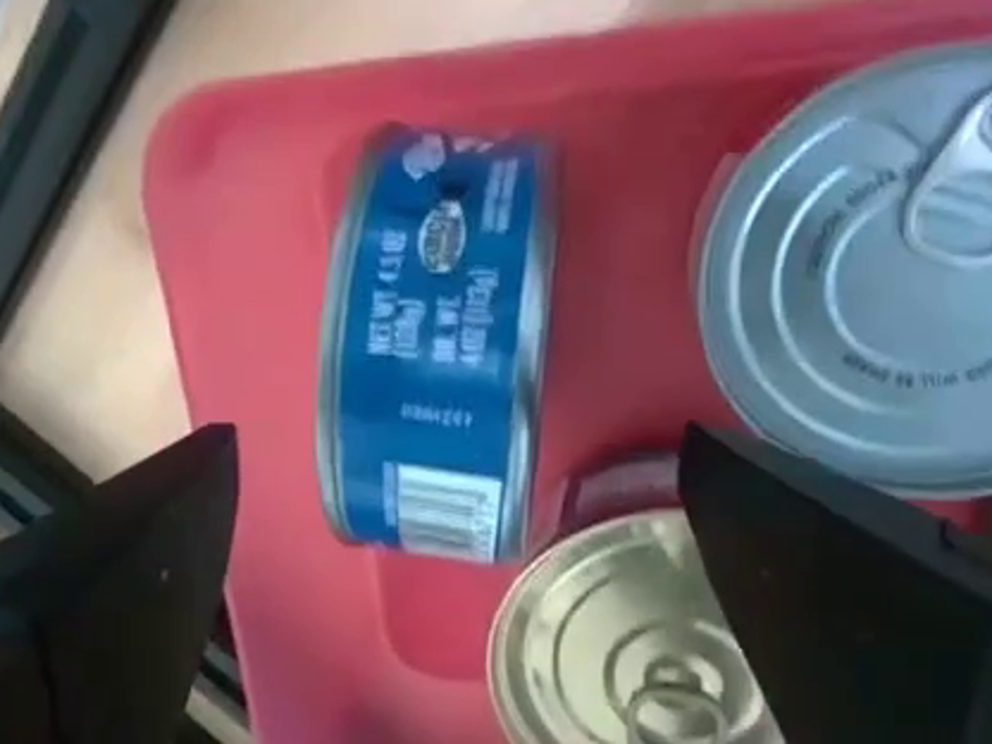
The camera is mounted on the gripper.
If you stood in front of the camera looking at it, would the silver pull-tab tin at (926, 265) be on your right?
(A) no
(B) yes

A

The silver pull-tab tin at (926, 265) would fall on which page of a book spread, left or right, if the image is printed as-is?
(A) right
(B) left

A

